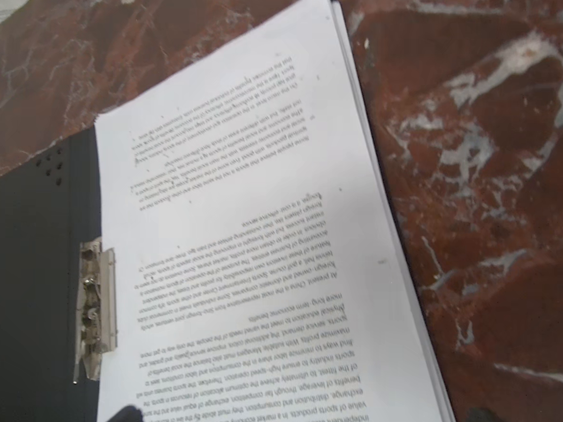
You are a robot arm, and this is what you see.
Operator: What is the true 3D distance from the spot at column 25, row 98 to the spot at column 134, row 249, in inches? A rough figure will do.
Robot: The distance is about 10 in.
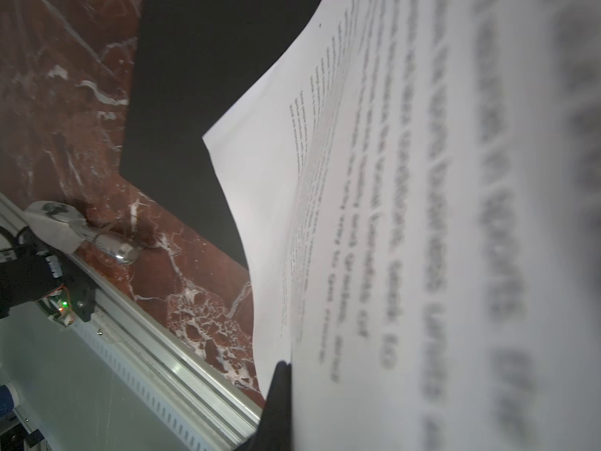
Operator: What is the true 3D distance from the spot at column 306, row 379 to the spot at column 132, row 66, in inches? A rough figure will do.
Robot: The distance is about 13 in.
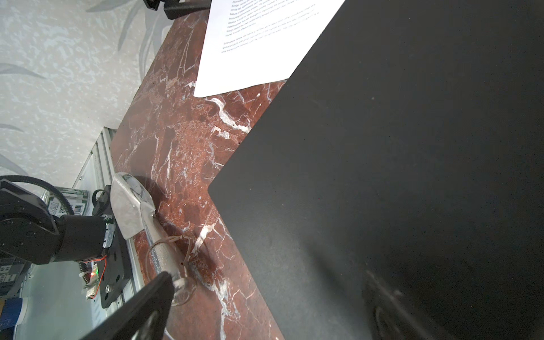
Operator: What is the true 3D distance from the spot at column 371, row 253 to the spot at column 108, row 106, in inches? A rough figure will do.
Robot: The distance is about 25 in.
